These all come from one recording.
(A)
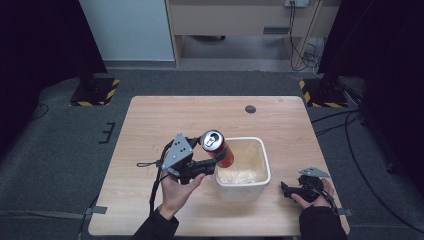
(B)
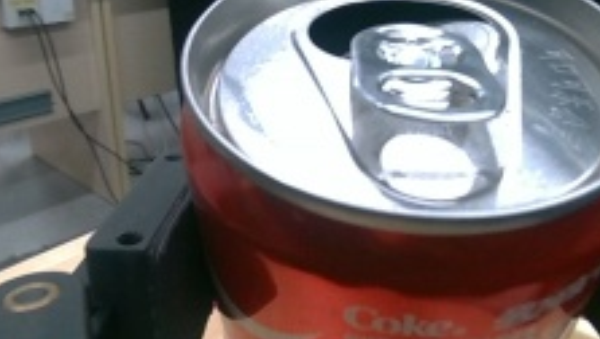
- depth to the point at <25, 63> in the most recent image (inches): 58
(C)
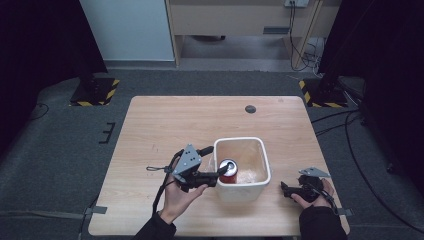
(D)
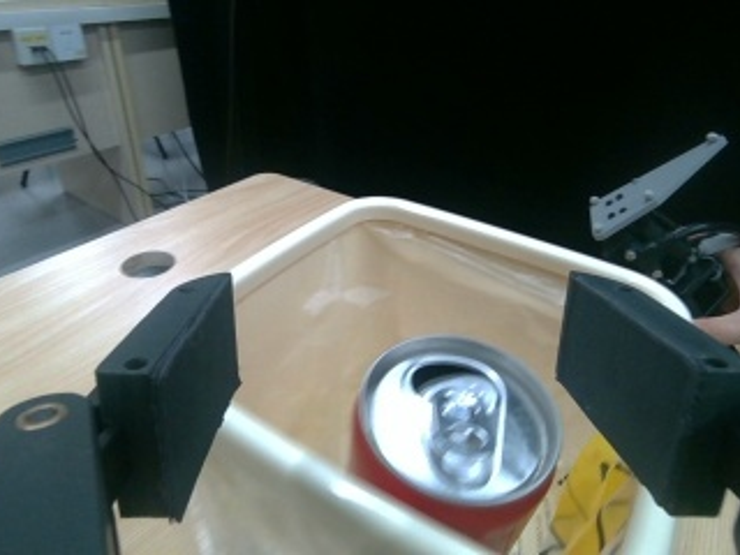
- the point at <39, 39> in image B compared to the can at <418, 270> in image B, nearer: can at <418, 270> in image B
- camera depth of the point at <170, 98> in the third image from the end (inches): 98
